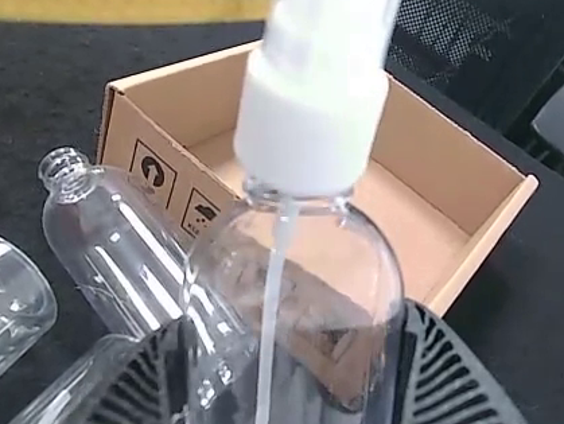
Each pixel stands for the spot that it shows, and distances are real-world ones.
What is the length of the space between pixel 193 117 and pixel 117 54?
0.087 m

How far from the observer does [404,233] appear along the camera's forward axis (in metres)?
0.334

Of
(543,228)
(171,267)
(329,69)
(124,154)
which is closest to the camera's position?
(329,69)

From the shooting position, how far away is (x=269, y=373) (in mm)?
110

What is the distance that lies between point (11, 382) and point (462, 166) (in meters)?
0.245

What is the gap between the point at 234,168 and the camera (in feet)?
1.063

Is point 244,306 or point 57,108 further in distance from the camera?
point 57,108

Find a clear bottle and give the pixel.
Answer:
[302,295]

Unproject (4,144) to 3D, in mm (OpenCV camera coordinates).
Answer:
(-125, -30, 286)

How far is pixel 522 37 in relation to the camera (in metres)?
0.584

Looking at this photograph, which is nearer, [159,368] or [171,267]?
[159,368]

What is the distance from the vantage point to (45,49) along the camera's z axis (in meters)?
0.345

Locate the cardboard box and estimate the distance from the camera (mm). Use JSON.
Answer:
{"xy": [477, 213], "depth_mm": 342}

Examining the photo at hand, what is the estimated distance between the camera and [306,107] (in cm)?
9.3

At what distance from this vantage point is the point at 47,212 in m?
0.236

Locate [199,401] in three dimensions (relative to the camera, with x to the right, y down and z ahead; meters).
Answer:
(-0.016, 0.036, 0.117)

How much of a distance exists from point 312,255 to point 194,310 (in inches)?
1.01

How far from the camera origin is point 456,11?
0.613m

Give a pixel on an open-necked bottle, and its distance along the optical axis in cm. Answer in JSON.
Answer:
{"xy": [113, 234], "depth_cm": 22.7}

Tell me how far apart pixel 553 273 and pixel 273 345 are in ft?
0.961
